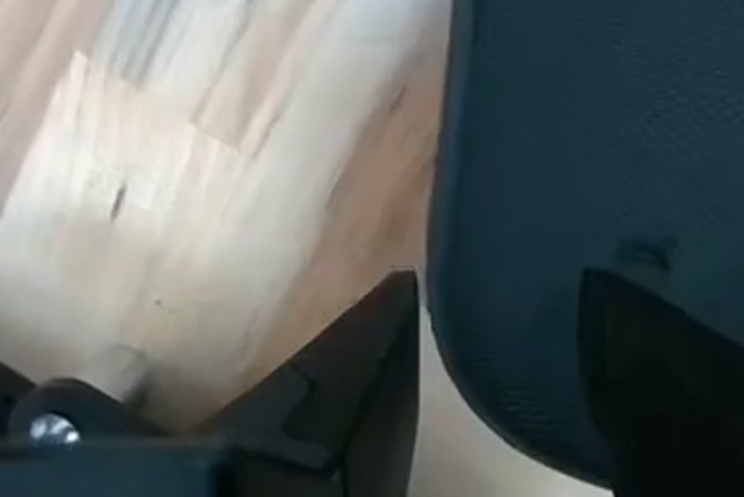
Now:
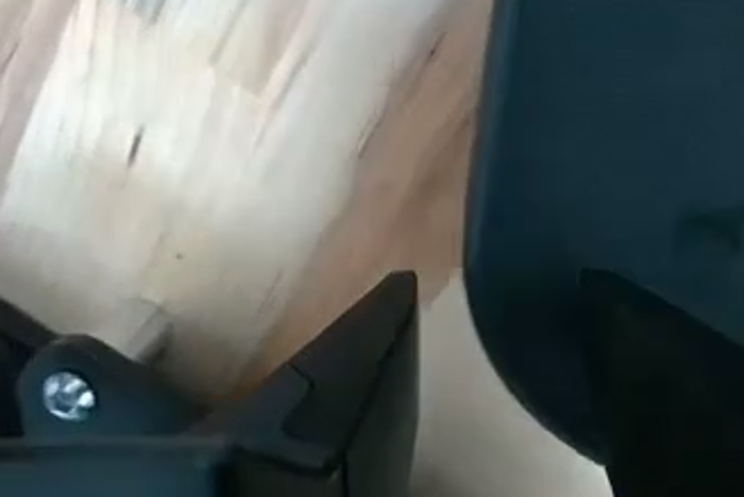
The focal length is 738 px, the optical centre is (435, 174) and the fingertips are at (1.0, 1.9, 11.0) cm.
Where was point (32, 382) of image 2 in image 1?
[20, 424]
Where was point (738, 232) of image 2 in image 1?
[668, 258]
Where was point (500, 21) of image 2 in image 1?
[455, 65]
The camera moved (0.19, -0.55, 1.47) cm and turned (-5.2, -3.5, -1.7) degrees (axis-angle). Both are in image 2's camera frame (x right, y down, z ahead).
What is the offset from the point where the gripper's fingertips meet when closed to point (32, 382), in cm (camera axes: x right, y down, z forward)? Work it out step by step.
Same point in image 1: (20, 424)
Lens distortion: small
Corrected for the turn = (20, 424) rotated by (5.2, 3.5, 1.7) degrees = (81, 334)
Shift in x = 81 - 32 = 49 px
Pixels from centre = 81 - 435 = -354 px
Depth = (focal length × move right - pixels from centre × move ahead) / shift = (738 × 0.19 - (-354) × 1.47) / 49 = (140.22 - (-520.38)) / 49 = 660.6 / 49 = 13.5 cm
Right of the camera = (x - centre x) × depth / focal length = (32 - 435) × 13.5 / 738 = -7.4 cm
Down from the camera = (y - centre y) × depth / focal length = (382 - 174) × 13.5 / 738 = 3.8 cm
From the fingertips = (right, down, depth) - fingertips = (-7.4, 3.8, 13.5) - (1.0, 1.9, 11.0) = (-8.4, 1.9, 2.5) cm
If I closed now, would that point be between the fingertips? no
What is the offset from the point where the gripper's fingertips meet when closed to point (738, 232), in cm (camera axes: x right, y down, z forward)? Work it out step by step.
Same point in image 1: (668, 258)
Lens distortion: small
Corrected for the turn = (668, 258) rotated by (5.2, 3.5, 1.7) degrees = (715, 199)
Shift in y = 199 - 232 = -33 px
Pixels from centre = 199 - 174 = 25 px
Depth = (focal length × move down - pixels from centre × move ahead) / shift = (738 × (-0.55) - 25 × 1.47) / (-33) = (-405.9 - 36.75) / (-33) = -442.65 / (-33) = 13.4 cm
Right of the camera = (x - centre x) × depth / focal length = (738 - 435) × 13.4 / 738 = 5.5 cm
Down from the camera = (y - centre y) × depth / focal length = (232 - 174) × 13.4 / 738 = 1.1 cm
From the fingertips = (right, down, depth) - fingertips = (5.5, 1.1, 13.4) - (1.0, 1.9, 11.0) = (4.5, -0.8, 2.4) cm
If I closed now, would that point be between the fingertips? no
